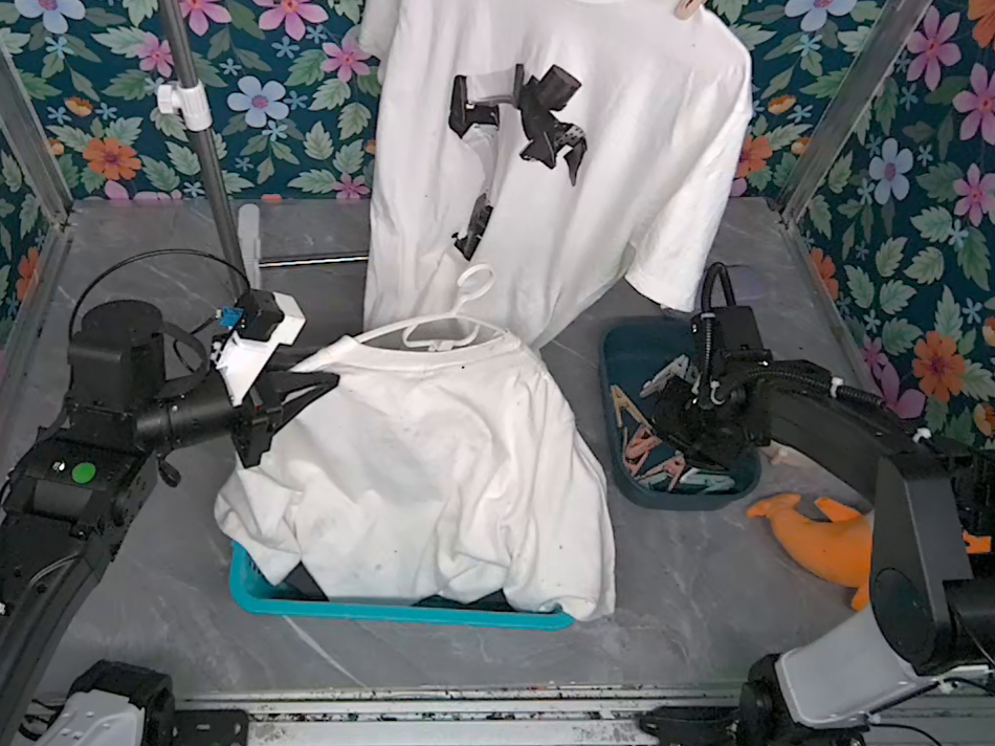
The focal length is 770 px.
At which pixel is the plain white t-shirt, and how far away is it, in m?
(441, 458), 0.755 m
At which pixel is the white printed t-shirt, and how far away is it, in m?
(554, 119), 0.768 m
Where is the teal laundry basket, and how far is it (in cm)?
(295, 599), 80.7 cm
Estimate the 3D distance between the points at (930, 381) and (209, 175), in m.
0.929
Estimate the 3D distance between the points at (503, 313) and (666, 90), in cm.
37.3
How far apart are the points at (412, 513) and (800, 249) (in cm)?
82.3
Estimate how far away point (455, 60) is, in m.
0.833
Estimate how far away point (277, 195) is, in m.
1.244
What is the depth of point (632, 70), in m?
0.678
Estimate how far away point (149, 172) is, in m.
1.214
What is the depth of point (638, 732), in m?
0.764
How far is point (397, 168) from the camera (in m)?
0.938
